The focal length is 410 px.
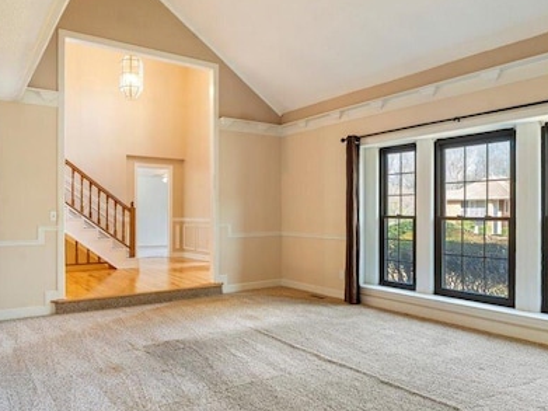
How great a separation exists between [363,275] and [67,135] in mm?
6512

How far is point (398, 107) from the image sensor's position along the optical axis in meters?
5.35

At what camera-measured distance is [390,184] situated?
5.80 meters

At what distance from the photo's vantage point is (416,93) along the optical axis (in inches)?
202

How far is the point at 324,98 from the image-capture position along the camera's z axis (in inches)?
245

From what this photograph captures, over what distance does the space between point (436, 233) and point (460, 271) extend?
19.8 inches

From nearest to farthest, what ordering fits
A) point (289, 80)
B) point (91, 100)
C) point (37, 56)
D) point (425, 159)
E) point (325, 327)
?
1. point (37, 56)
2. point (325, 327)
3. point (425, 159)
4. point (289, 80)
5. point (91, 100)

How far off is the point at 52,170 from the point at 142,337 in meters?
2.36

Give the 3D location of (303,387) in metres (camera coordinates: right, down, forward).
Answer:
(0.20, 1.28, 2.89)

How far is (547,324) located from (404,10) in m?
3.36

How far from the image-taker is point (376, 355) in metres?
3.63

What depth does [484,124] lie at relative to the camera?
4.56 m

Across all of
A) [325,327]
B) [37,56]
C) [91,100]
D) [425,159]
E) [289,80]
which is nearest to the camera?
[37,56]

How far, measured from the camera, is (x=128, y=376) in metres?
2.95

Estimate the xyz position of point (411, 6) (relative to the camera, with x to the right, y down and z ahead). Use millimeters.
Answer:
(1355, -2000, 4471)

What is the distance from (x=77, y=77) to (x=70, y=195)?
2.54 metres

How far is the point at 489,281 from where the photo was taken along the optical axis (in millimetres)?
4744

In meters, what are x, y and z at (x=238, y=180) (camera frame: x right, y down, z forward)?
(-0.58, -0.39, 6.50)

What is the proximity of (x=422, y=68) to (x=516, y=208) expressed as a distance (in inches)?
73.6

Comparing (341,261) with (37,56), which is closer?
(37,56)

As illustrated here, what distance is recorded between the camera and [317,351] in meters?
3.67

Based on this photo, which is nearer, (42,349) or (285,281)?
(42,349)
